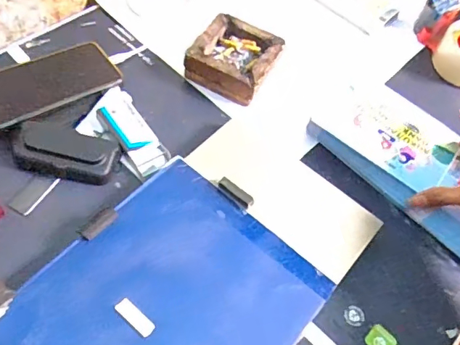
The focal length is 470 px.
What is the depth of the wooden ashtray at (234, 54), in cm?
59.7
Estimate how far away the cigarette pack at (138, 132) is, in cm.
52.6
